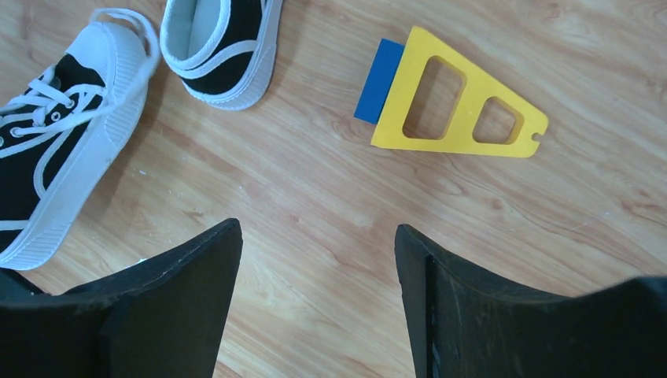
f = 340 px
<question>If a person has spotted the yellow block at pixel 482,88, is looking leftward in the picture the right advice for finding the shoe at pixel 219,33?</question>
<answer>yes</answer>
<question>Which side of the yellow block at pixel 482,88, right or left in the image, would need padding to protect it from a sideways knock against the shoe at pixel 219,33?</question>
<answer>left</answer>
